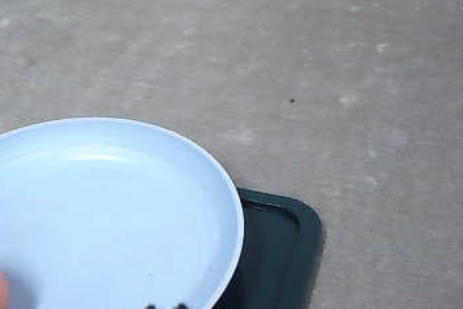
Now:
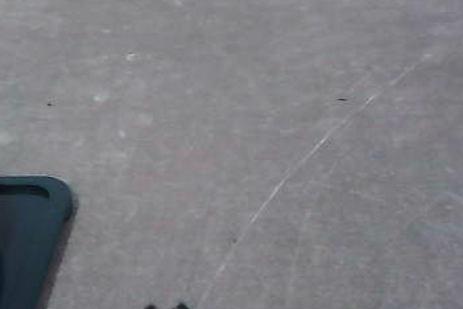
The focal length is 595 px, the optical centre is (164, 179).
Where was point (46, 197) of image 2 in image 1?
[296, 226]
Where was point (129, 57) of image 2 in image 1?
[380, 48]
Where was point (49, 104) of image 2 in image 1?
[292, 100]
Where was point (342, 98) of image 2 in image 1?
out of view
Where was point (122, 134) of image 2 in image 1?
[372, 152]
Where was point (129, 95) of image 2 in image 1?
[380, 102]
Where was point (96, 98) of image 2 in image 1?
[343, 100]
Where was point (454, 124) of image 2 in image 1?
out of view
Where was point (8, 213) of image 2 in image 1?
[255, 235]
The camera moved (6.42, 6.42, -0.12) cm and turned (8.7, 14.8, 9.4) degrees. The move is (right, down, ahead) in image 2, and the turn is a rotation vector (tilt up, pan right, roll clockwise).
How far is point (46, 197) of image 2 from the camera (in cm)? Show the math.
In image 1: (296, 226)
Lens distortion: small
Corrected for the turn = (296, 226) rotated by (-8.7, -14.8, -9.4) degrees = (155, 307)
Shift in y = 307 - 197 = 110 px
Pixels from centre = 307 - 179 = 128 px
Depth = (focal length * move down - pixels from centre * move ahead) / shift = (595 * 6.42 - 128 * (-0.12)) / 110 = (3819.9 - (-15.36)) / 110 = 3835.26 / 110 = 34.9 cm
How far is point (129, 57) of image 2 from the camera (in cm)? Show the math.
In image 1: (380, 48)
Lens distortion: small
Corrected for the turn = (380, 48) rotated by (-8.7, -14.8, -9.4) degrees = (200, 126)
Shift in x = 200 - 129 = 71 px
Pixels from centre = 200 - 164 = 36 px
Depth = (focal length * move right - pixels from centre * move ahead) / shift = (595 * 6.42 - 36 * (-0.12)) / 71 = (3819.9 - (-4.32)) / 71 = 3824.22 / 71 = 53.9 cm
